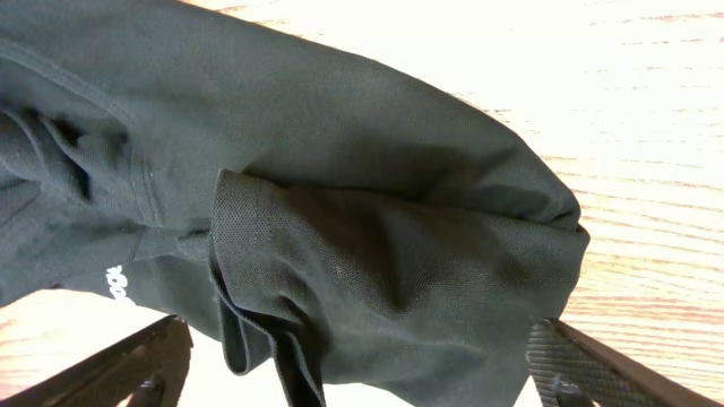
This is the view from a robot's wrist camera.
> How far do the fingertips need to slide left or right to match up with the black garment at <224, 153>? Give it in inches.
2.6 in to the left
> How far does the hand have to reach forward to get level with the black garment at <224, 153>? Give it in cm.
Approx. 10.3 cm
